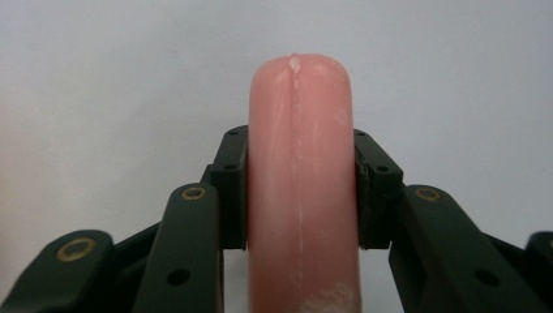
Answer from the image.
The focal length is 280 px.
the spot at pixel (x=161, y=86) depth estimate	152 millimeters
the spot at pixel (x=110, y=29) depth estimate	158 millimeters
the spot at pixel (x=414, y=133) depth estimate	155 millimeters
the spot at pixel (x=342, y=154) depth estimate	79 millimeters
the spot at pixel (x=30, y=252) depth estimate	131 millimeters
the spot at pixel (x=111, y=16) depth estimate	160 millimeters
